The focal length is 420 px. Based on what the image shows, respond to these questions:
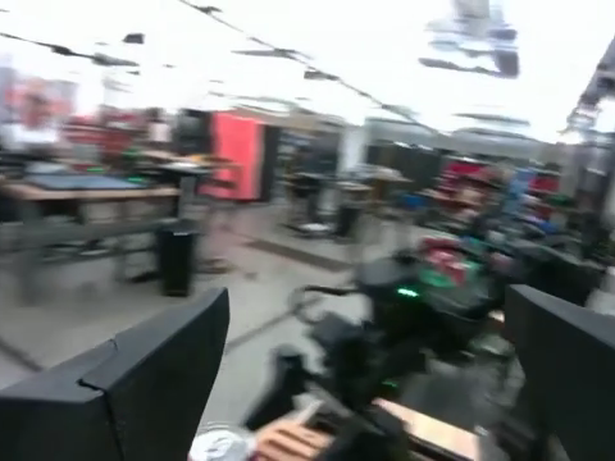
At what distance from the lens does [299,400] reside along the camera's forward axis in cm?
44.8

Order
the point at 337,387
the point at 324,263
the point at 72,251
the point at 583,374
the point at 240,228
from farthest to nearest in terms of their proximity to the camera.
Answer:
the point at 240,228 > the point at 324,263 > the point at 72,251 > the point at 337,387 > the point at 583,374

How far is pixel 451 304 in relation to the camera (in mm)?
472

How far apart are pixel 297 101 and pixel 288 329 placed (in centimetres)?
342.9

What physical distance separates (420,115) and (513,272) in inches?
197.31

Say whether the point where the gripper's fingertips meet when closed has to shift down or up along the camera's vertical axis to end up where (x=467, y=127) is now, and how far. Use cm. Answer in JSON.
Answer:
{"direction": "up", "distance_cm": 129.9}

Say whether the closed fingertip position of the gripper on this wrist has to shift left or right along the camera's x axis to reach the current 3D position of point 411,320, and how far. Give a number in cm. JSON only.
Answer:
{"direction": "right", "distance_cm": 9.4}

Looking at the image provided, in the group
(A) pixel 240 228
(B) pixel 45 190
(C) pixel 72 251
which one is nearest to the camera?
(B) pixel 45 190

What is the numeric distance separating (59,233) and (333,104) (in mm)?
3582

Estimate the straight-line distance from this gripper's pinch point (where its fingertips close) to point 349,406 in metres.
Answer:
0.318

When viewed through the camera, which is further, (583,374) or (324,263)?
(324,263)

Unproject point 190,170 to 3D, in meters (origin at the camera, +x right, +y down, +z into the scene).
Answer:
(-1.159, -0.593, 4.218)

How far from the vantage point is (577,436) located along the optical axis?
0.077m

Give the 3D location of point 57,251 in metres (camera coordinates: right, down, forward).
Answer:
(-1.961, 0.167, 3.366)

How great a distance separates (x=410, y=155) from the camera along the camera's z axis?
5.341 meters

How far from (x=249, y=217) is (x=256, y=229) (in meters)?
0.400

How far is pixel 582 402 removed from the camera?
2.99 inches

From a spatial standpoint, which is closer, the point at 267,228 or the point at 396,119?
the point at 396,119

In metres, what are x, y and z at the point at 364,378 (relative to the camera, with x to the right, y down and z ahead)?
(0.056, 0.143, 0.397)

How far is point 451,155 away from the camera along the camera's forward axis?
16.826ft

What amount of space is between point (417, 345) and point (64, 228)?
3.478 m

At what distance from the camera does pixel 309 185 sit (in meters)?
5.860

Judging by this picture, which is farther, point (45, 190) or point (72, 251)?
point (72, 251)

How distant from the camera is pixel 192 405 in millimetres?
87

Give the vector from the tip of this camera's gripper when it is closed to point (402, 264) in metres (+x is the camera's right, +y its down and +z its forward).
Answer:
(0.089, 0.018, 0.345)

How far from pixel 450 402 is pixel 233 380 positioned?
1.247m

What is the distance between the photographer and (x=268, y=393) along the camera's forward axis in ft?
1.385
